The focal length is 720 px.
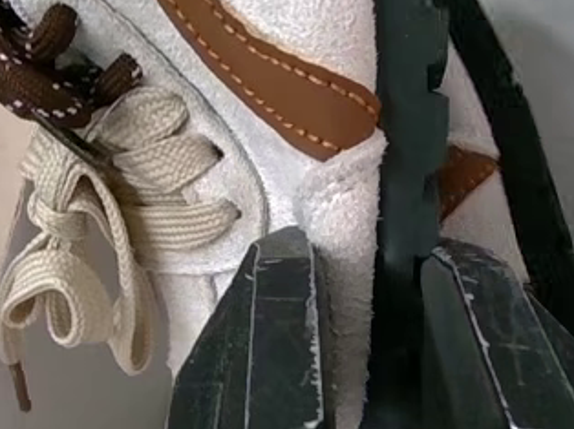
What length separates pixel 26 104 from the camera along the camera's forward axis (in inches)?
4.60

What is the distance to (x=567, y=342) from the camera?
0.075m

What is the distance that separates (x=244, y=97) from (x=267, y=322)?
1.44 inches

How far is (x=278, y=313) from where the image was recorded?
0.082 meters

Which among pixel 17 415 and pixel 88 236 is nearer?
pixel 88 236

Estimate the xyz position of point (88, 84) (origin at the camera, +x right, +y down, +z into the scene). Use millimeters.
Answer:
(-32, -21, 119)

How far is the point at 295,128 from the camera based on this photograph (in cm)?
10.0

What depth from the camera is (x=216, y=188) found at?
4.62 inches

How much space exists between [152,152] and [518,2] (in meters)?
0.148

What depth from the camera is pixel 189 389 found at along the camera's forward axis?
7.2cm

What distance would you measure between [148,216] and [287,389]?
64mm

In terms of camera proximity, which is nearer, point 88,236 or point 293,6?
point 293,6

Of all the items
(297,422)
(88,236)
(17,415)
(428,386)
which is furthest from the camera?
(17,415)

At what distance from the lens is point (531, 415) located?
0.212 feet

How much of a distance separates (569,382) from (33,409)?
5.66 inches

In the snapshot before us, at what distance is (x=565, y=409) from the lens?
66mm

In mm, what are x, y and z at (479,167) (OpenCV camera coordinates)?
(32, -8, 120)

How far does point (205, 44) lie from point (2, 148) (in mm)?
225

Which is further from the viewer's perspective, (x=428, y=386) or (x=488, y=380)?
(x=428, y=386)

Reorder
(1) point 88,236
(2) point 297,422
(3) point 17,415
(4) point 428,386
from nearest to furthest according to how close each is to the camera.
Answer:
(2) point 297,422
(4) point 428,386
(1) point 88,236
(3) point 17,415

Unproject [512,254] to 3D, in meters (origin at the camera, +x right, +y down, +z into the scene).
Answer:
(0.040, 0.007, 0.126)

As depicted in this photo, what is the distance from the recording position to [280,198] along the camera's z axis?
0.356ft

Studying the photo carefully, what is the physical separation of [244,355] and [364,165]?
0.122 feet
